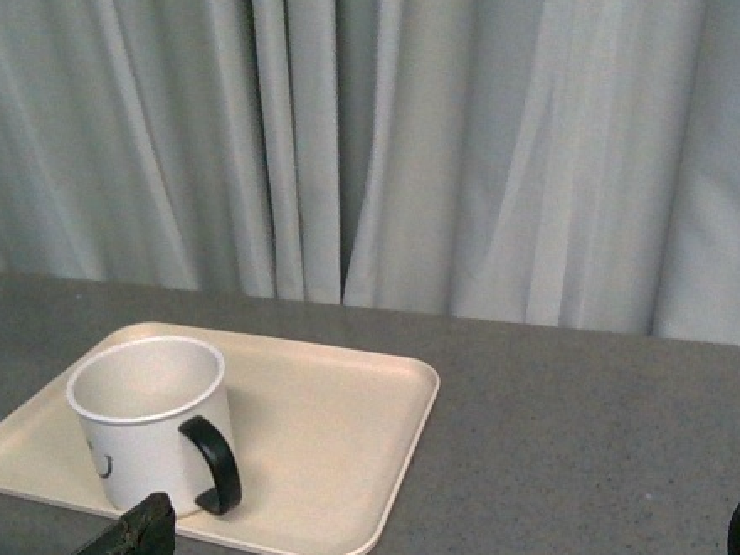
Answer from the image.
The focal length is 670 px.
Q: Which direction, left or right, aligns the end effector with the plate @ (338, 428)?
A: left
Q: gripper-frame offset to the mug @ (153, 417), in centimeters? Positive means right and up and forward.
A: -14.6, -14.5, 23.6
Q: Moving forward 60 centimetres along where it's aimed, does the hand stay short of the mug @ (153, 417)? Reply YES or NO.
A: NO
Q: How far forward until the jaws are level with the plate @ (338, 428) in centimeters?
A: 34.2
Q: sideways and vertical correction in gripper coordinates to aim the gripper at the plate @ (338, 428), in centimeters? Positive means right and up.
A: -5.4, -22.6
